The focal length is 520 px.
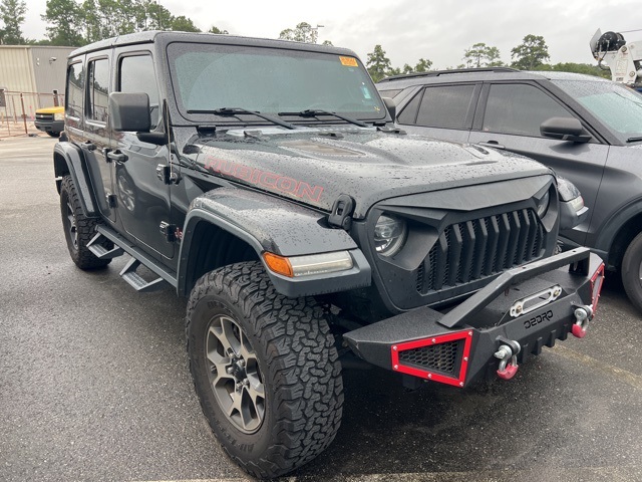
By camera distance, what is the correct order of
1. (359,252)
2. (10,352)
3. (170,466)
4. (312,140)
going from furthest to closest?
1. (10,352)
2. (312,140)
3. (170,466)
4. (359,252)

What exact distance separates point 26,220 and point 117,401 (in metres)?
5.17

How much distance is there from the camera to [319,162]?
7.78 ft

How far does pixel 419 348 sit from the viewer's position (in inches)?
78.6

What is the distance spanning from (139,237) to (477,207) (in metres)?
2.47

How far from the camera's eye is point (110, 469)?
7.66 ft

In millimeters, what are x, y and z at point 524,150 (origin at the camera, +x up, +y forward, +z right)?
(816, 4641, 1826)

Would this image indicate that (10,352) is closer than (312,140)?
No

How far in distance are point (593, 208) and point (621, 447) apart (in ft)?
7.03

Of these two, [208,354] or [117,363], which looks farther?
[117,363]

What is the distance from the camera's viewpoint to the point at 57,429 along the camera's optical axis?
2.60m

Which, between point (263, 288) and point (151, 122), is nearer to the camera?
point (263, 288)

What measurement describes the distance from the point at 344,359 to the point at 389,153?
100 centimetres

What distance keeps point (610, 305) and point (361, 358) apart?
3013 mm

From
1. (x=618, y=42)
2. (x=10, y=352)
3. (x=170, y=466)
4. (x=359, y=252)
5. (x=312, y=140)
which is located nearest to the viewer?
(x=359, y=252)

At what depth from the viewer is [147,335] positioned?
3654mm

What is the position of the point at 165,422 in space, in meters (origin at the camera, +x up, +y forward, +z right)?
(-0.94, 2.68, -0.81)

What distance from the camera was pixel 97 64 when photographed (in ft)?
13.6

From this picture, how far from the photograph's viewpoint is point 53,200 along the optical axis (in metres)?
8.30

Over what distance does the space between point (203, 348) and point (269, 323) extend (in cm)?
62

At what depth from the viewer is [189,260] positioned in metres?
2.63

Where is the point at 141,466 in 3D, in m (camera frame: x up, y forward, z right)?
(-1.03, 2.36, -0.82)

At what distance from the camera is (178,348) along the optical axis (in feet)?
11.4
